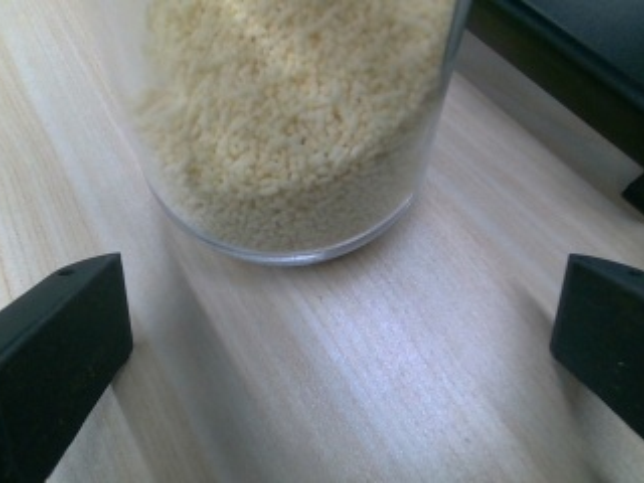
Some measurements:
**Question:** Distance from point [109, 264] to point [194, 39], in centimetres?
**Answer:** 4.4 cm

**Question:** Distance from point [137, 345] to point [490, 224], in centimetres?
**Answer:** 11.0 cm

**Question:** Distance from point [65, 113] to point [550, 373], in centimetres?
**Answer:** 18.1 cm

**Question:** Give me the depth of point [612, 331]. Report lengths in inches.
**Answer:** 3.1 in

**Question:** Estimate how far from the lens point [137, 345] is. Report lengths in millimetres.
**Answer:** 120 mm

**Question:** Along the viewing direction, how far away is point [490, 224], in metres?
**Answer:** 0.137 m

